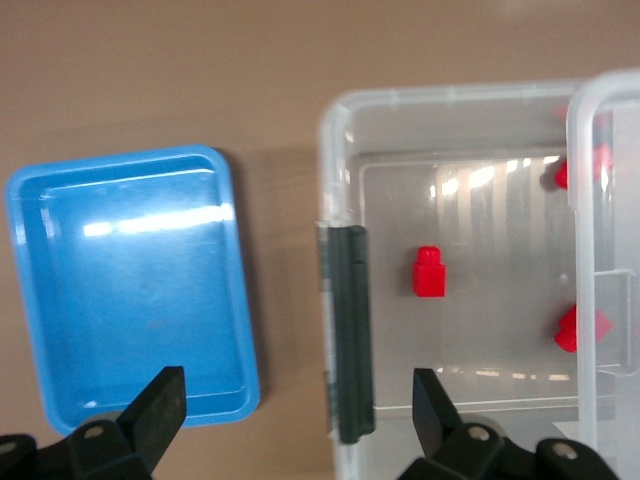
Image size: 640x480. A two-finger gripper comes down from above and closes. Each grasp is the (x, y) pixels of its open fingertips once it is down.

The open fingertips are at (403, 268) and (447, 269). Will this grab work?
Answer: Yes

